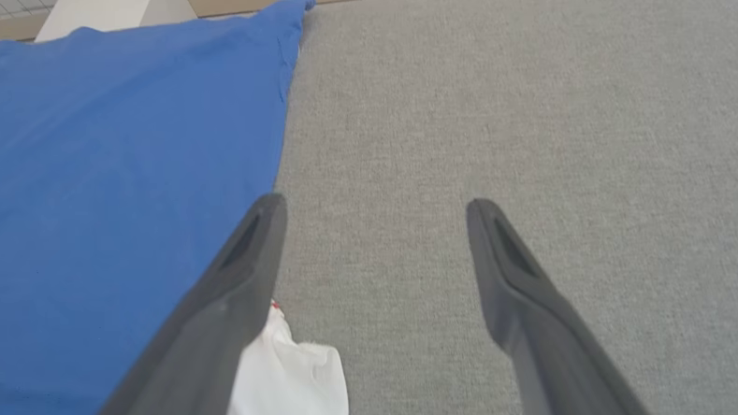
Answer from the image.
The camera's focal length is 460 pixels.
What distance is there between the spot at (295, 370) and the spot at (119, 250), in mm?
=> 151
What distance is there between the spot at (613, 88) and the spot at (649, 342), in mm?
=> 175
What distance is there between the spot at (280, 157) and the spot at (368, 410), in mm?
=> 173
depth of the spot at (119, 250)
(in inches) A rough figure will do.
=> 12
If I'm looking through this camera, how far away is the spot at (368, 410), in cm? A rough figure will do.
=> 25
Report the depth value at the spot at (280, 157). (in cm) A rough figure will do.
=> 33
